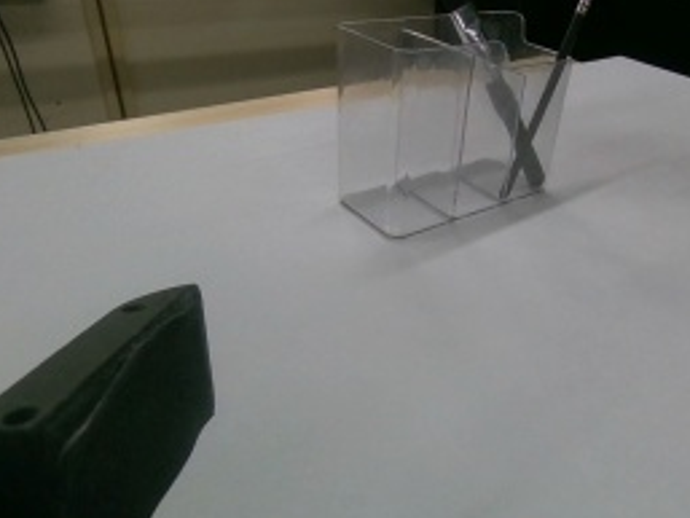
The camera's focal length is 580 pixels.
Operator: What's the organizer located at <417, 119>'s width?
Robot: Roughly 5.1 inches.
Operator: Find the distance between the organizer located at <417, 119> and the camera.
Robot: About 11.1 inches.
